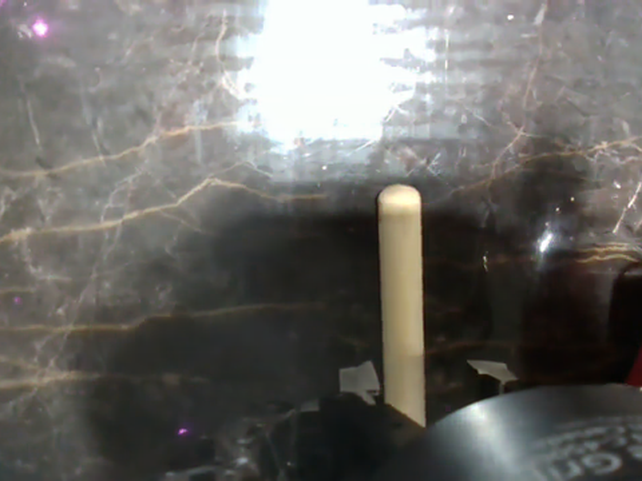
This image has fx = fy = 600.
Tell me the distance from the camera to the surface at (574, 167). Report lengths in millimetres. 207 mm
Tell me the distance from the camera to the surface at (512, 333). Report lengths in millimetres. 220 mm
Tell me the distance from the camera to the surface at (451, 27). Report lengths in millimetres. 197 mm
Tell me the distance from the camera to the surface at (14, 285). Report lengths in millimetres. 212 mm
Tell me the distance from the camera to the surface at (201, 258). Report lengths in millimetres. 211 mm
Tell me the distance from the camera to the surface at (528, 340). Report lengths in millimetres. 220 mm
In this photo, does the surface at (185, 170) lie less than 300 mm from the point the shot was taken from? yep
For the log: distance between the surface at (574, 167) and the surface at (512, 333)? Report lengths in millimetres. 62 mm
